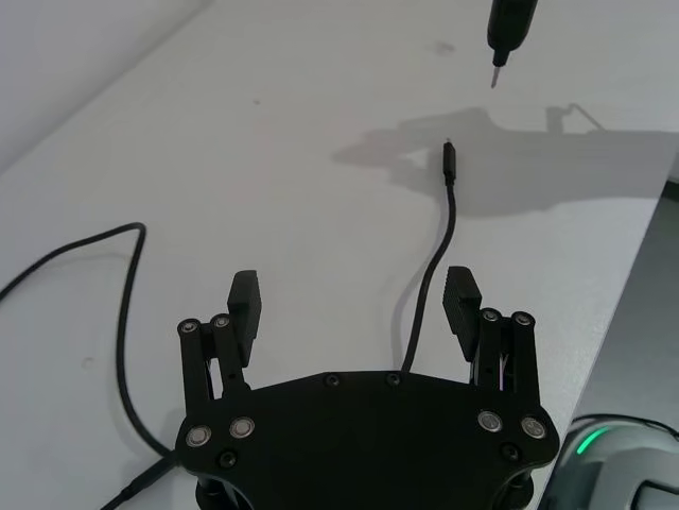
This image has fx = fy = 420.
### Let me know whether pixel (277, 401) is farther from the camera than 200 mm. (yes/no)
No.

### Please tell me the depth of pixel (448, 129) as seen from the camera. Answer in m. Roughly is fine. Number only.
0.39

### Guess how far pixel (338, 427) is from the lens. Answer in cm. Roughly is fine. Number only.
10

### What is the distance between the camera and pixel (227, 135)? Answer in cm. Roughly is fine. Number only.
41

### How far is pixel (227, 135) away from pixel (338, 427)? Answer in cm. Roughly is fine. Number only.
37

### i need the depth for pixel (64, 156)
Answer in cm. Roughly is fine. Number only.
40

